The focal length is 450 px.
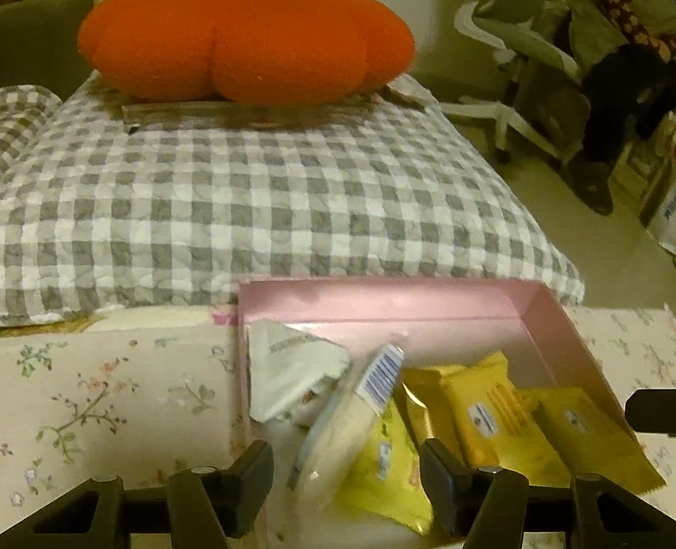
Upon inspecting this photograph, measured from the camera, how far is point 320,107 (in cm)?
47.3

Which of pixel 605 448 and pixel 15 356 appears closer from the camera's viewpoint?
pixel 605 448

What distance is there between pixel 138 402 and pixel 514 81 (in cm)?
182.3

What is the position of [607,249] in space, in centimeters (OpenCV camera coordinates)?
(86.4, -10.8, 127.2)

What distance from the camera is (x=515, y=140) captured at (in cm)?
171.0

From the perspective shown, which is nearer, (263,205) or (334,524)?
(334,524)

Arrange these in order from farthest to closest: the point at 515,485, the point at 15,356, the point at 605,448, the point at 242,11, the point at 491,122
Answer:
the point at 491,122
the point at 242,11
the point at 15,356
the point at 605,448
the point at 515,485

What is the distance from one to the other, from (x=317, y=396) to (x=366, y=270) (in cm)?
13.8

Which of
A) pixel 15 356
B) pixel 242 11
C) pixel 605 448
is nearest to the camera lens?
pixel 605 448

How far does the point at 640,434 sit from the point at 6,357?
0.509 metres

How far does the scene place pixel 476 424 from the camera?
0.791 feet

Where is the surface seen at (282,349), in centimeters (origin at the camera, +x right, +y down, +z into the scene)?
(-3.2, 4.3, 25.7)

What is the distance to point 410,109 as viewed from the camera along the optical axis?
0.569 m

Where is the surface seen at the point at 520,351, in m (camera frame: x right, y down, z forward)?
(0.154, 0.062, 0.353)

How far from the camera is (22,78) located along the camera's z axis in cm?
47.1

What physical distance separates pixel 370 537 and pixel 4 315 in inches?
11.56

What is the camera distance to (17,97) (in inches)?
18.22

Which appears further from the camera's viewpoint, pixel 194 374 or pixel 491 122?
pixel 491 122

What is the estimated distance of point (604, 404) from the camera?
275 mm

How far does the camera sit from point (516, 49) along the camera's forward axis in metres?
1.366

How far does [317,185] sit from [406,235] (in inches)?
3.25

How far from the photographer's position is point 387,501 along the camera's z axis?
21.8cm

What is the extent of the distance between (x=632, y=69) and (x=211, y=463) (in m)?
1.555
